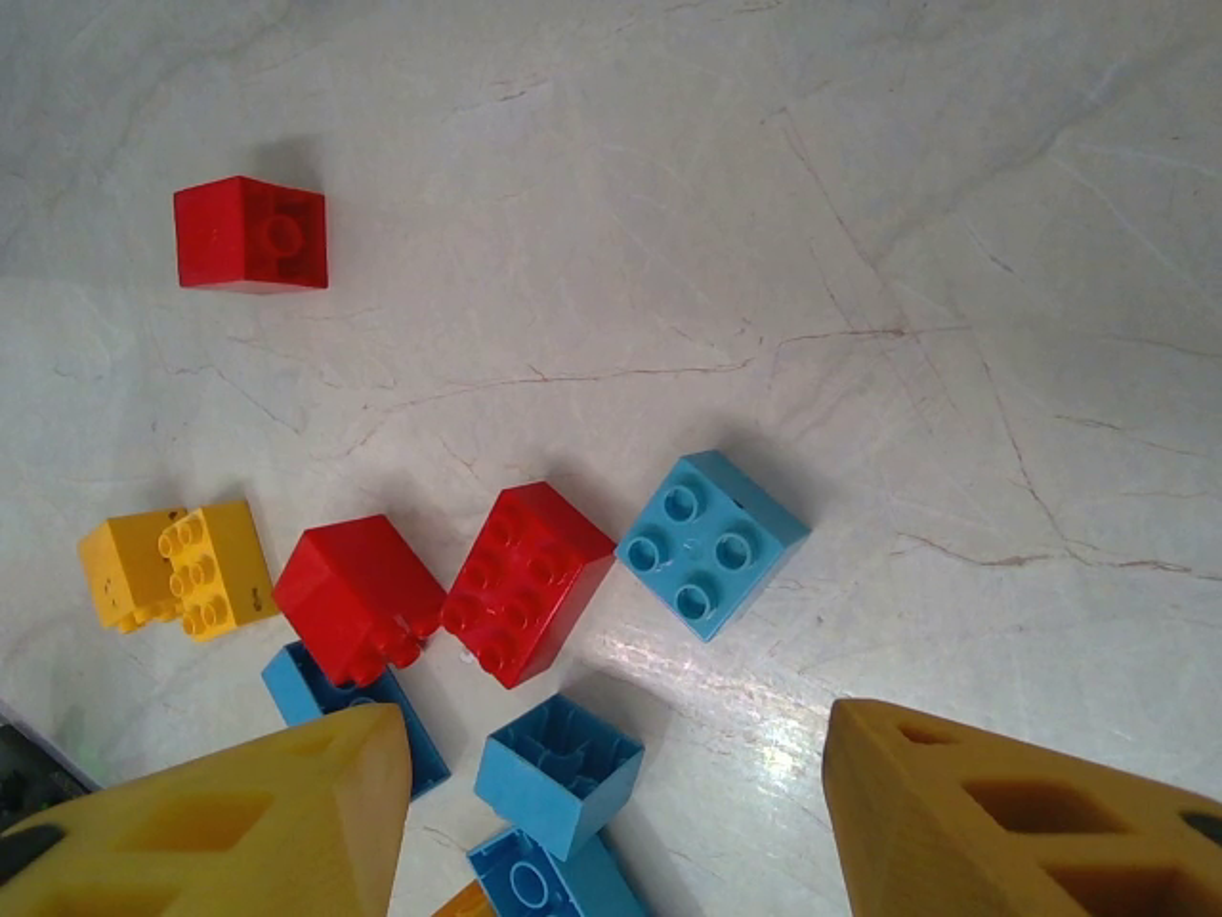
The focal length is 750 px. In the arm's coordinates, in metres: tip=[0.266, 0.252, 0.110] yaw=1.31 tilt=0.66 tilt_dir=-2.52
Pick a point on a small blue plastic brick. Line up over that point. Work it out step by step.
Small blue plastic brick: at (711, 539)
Going straight down, the gripper lands at: (828, 586)
Offset right in the picture ≈ -0.022 m
Offset up in the picture ≈ 0.012 m
Picture right, in the arm's axes = (cos(yaw), sin(yaw)) = (cos(1.31), sin(1.31)) = (0.258, 0.966)
Picture up, in the arm's axes = (-sin(yaw), cos(yaw)) = (-0.966, 0.258)
Move = offset right * picture right + offset up * picture up = -0.022 * (0.258, 0.966) + 0.012 * (-0.966, 0.258) = (-0.017, -0.018) m
New position = tip + move = (0.266, 0.252) + (-0.017, -0.018) = (0.249, 0.234) m
Length of the move = sqrt((-0.017)^2 + (-0.018)^2) = 0.025 m
Lined up already (within 0.02 m)? 0.025 >= 0.02, so no
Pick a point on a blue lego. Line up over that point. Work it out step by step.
Blue lego: at (527, 883)
Going straight down, the gripper lands at: (828, 586)
Offset right in the picture ≈ -0.079 m
Offset up in the picture ≈ -0.091 m
Picture right, in the arm's axes = (cos(yaw), sin(yaw)) = (cos(1.31), sin(1.31)) = (0.258, 0.966)
Picture up, in the arm's axes = (-sin(yaw), cos(yaw)) = (-0.966, 0.258)
Move = offset right * picture right + offset up * picture up = -0.079 * (0.258, 0.966) + (-0.091) * (-0.966, 0.258) = (0.068, -0.100) m
New position = tip + move = (0.266, 0.252) + (0.068, -0.100) = (0.334, 0.152) m
Length of the move = sqrt(0.068^2 + (-0.100)^2) = 0.121 m
Lined up already (within 0.02 m)? 0.121 >= 0.02, so no
